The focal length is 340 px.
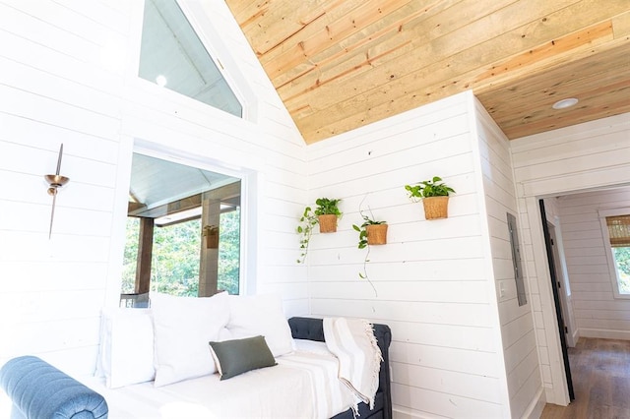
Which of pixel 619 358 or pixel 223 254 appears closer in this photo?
pixel 223 254

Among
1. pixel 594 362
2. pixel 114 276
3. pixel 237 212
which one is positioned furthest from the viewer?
pixel 594 362

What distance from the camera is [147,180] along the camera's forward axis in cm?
243

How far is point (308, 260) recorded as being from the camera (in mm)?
3398

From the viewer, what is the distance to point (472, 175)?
251 centimetres

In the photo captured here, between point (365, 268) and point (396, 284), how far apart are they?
0.32m

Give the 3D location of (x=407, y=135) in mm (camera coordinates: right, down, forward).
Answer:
(784, -633, 2896)

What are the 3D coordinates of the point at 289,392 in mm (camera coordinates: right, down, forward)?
(-130, 949, 1758)

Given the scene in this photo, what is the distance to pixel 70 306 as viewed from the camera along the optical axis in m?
1.85

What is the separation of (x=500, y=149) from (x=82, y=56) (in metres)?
3.44

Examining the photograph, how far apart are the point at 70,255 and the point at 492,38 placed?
2955 mm

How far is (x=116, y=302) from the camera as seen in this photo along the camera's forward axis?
79.7 inches

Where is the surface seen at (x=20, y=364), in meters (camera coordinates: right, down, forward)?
(-1.30, 0.68, 1.50)

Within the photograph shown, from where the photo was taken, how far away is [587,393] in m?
3.37

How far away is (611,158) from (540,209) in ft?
2.36

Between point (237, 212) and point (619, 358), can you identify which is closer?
point (237, 212)

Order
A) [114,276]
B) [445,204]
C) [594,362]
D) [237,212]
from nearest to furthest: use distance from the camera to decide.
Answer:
[114,276] < [445,204] < [237,212] < [594,362]

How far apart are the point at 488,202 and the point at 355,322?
4.39ft

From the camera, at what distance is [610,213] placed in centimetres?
589

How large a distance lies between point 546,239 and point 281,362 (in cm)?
299

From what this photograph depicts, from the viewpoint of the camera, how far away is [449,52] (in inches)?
96.6

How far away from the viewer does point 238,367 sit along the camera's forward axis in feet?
6.16
